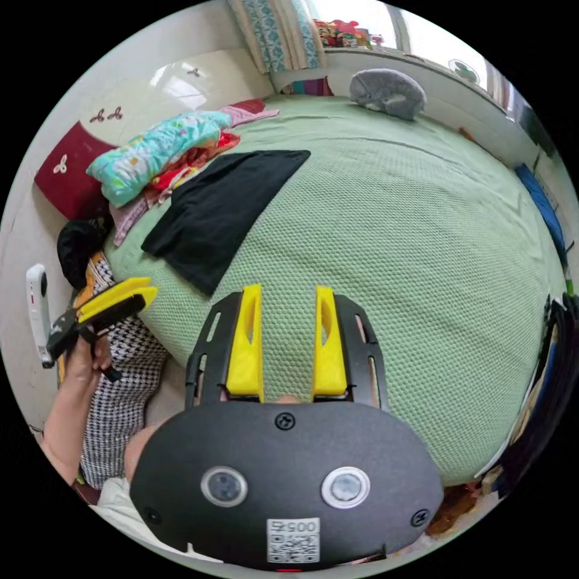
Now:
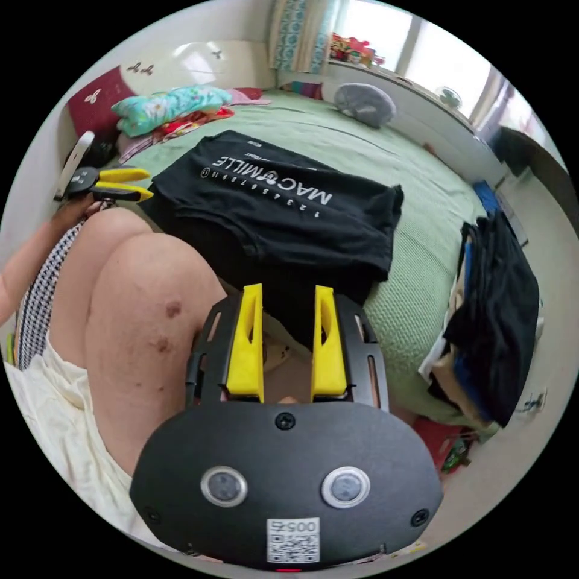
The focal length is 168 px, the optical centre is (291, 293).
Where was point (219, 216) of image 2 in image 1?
hidden
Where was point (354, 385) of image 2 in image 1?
on the gripper
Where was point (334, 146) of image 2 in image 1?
[407, 180]
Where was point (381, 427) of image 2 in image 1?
on the gripper
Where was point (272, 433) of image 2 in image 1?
on the gripper
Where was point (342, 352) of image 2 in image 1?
on the gripper
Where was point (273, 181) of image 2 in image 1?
hidden
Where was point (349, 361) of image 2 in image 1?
on the gripper
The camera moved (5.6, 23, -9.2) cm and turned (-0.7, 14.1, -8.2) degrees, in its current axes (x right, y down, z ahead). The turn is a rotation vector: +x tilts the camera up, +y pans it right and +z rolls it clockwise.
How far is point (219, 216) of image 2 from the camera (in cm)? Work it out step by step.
Match in image 1: hidden, so can't triangulate
Depth ≈ 23.3 cm
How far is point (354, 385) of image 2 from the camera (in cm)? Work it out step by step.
Match in image 1: it moves with the camera, so can't triangulate
Depth ≈ 6.0 cm
